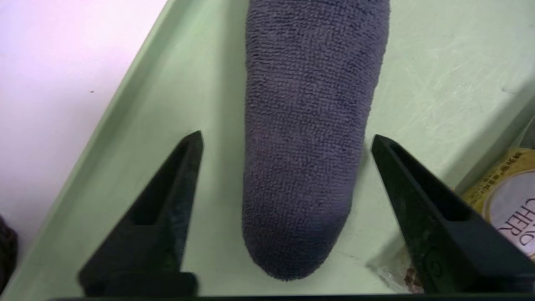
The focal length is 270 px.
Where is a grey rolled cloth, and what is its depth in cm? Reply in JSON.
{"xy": [309, 138], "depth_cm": 9.1}
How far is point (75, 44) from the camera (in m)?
0.138
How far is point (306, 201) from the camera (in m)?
0.092
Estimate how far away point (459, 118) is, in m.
0.132
